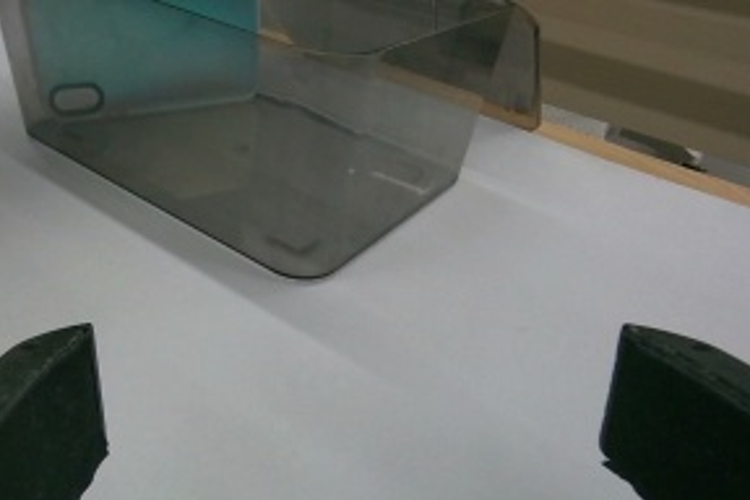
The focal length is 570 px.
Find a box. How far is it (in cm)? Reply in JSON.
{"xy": [272, 144], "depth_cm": 22.1}
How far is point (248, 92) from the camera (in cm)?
21.4
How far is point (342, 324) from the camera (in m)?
0.235
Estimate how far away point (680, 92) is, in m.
1.199
